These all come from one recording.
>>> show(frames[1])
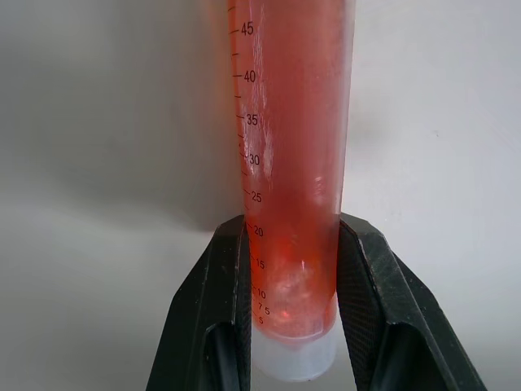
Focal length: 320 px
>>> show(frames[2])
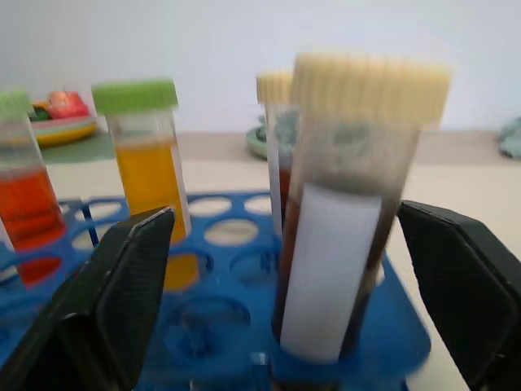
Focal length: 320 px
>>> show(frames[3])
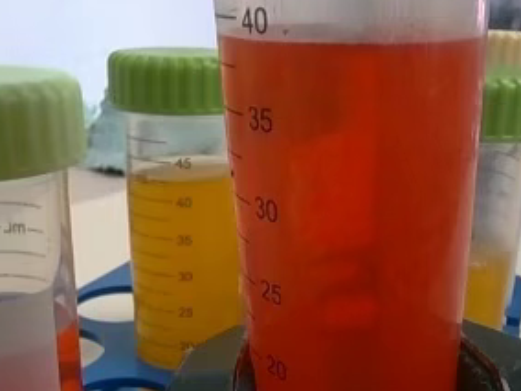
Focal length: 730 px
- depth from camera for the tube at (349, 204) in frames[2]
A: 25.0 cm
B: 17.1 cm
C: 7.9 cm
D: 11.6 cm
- C
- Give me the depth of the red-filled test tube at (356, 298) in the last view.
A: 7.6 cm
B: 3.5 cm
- A
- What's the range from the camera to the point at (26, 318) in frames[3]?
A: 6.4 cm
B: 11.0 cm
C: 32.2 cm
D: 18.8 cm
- B
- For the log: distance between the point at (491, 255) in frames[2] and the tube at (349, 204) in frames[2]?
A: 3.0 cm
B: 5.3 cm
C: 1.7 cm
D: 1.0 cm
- A
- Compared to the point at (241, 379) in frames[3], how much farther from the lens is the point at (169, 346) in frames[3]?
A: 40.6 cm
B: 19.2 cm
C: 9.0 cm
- C
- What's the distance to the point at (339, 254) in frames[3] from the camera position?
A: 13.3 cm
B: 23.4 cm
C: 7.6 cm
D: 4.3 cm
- C
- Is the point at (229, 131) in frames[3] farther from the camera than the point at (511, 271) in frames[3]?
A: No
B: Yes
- A
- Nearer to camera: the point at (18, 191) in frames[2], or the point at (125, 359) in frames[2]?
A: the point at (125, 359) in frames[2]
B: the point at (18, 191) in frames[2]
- A
